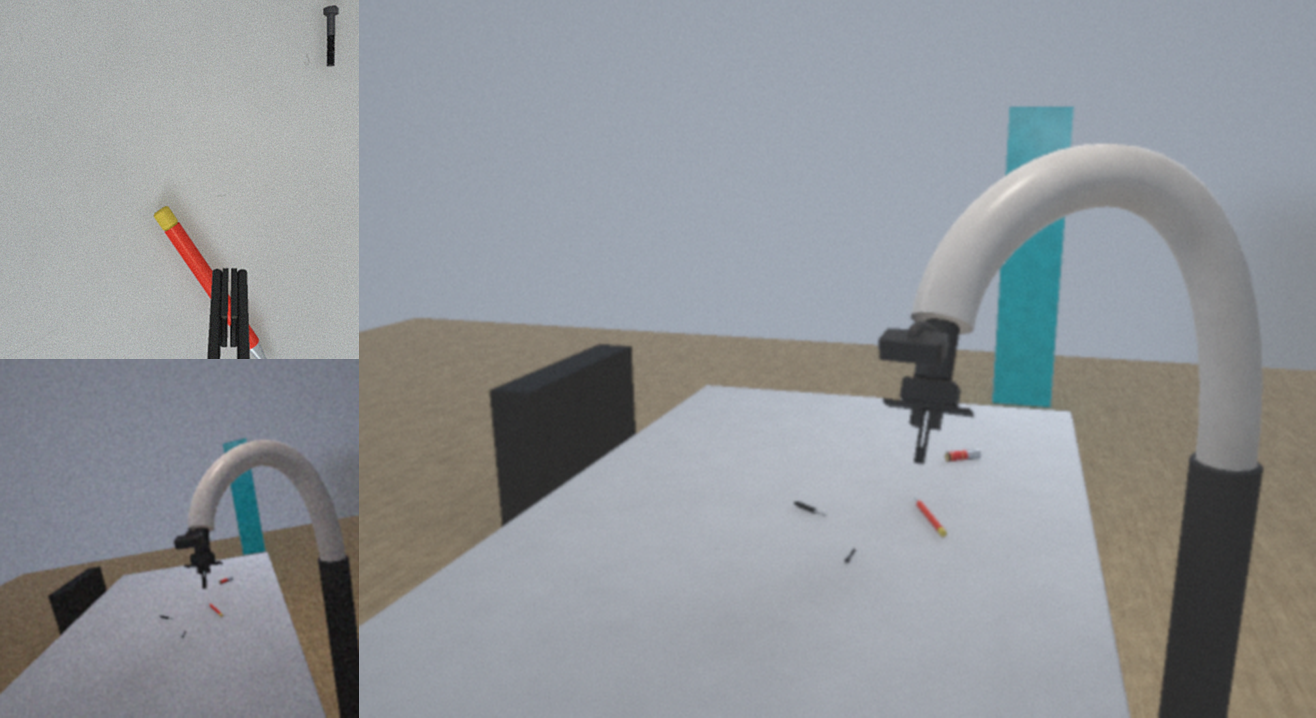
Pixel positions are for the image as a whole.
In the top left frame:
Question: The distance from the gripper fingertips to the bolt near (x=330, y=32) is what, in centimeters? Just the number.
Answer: 12.7

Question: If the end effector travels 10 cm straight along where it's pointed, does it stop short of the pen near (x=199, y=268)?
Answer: no

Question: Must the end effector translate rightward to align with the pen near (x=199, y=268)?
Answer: no

